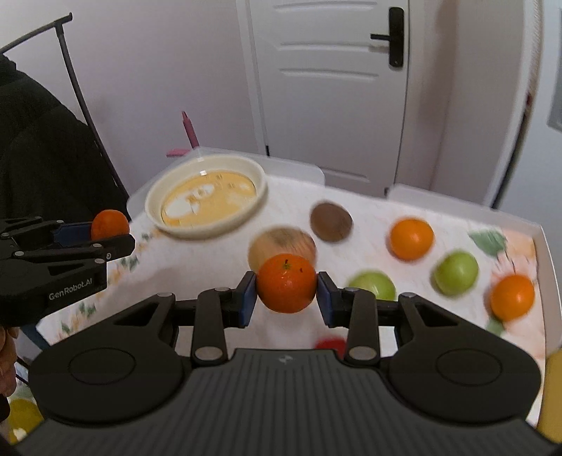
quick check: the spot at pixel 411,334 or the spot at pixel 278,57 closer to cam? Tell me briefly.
That would be the spot at pixel 411,334.
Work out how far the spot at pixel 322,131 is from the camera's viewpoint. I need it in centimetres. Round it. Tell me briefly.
I'd say 132 centimeters.
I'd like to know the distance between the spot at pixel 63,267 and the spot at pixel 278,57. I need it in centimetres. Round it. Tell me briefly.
Around 132 centimeters.
